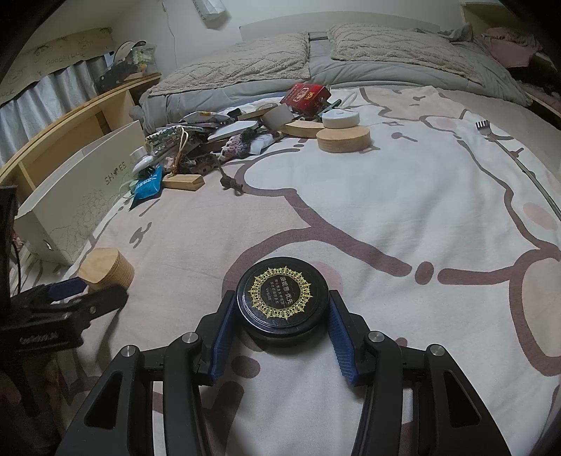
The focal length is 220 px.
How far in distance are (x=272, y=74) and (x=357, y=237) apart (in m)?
0.794

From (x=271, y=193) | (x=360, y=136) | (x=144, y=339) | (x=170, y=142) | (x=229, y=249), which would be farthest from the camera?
(x=170, y=142)

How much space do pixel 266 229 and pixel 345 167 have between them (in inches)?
4.09

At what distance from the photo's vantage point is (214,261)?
14.4cm

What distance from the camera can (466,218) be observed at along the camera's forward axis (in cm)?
11.7

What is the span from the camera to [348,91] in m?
0.389

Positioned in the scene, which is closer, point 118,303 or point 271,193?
point 118,303

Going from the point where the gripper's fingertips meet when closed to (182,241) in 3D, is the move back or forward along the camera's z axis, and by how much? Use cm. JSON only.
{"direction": "forward", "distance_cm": 3.8}

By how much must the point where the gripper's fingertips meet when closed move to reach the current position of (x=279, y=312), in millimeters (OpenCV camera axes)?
(-2, -3, -32)

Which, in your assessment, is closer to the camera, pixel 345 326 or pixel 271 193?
pixel 345 326

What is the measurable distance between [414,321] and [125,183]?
467 millimetres

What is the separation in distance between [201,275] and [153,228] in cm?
10.5

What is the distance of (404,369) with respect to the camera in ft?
0.199

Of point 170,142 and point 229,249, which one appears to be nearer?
point 229,249

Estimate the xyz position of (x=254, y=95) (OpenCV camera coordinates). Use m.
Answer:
(-0.104, -0.534, 0.659)

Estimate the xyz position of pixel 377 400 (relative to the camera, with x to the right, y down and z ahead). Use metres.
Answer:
(0.028, 0.046, 0.046)

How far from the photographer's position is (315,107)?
0.960 ft

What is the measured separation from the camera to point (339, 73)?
59.7 cm

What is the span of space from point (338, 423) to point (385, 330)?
0.049m

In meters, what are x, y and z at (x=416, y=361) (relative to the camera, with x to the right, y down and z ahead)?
(0.052, 0.046, 0.062)

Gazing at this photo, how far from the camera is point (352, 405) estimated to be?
6.9 centimetres

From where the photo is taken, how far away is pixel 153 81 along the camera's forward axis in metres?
0.875

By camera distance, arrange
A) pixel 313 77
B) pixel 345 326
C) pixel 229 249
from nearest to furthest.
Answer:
pixel 345 326 < pixel 229 249 < pixel 313 77

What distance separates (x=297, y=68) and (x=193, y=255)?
80.1 cm

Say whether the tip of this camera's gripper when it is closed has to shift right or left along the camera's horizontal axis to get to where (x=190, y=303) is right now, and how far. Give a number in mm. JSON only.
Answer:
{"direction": "left", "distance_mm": 58}

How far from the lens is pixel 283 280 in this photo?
0.110m

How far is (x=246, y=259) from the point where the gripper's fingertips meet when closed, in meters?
0.036
